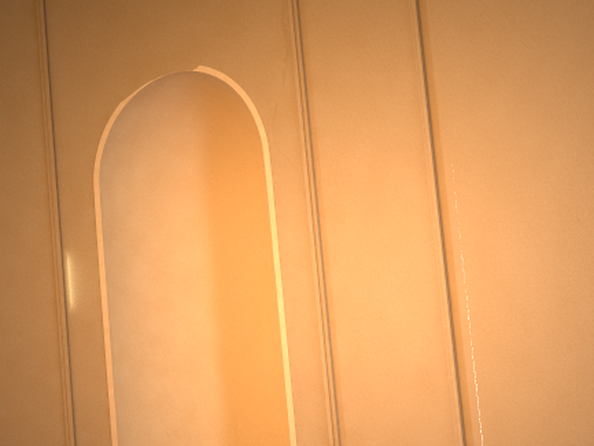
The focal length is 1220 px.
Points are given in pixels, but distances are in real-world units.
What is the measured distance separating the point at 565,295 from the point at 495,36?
110 cm

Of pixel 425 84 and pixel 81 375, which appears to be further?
pixel 81 375

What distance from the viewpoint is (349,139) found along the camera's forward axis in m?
5.45

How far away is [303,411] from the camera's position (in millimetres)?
5446

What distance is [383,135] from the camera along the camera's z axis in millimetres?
5325

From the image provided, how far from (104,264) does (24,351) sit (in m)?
0.59

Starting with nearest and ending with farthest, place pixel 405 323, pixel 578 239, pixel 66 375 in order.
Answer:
pixel 578 239, pixel 405 323, pixel 66 375

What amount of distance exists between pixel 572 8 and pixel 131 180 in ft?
8.53

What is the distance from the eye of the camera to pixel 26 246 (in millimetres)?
6089

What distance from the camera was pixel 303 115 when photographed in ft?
18.4

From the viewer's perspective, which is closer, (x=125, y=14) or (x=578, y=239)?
(x=578, y=239)

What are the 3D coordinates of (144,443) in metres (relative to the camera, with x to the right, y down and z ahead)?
(-0.75, 1.09, 5.98)

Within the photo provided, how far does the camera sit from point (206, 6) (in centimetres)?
598

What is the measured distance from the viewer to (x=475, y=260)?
4910 mm

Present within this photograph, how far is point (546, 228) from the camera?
461cm

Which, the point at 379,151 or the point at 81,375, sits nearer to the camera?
the point at 379,151

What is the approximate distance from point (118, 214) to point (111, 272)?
310mm

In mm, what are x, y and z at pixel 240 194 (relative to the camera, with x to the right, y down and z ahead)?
(-286, -144, 6269)

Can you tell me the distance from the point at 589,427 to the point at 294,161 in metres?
1.94

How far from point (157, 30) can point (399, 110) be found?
4.77 feet

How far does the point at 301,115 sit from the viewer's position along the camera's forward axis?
5.60 m

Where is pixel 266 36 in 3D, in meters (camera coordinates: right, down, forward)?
(-0.14, -0.87, 5.78)

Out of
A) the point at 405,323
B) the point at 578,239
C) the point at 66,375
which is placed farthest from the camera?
the point at 66,375
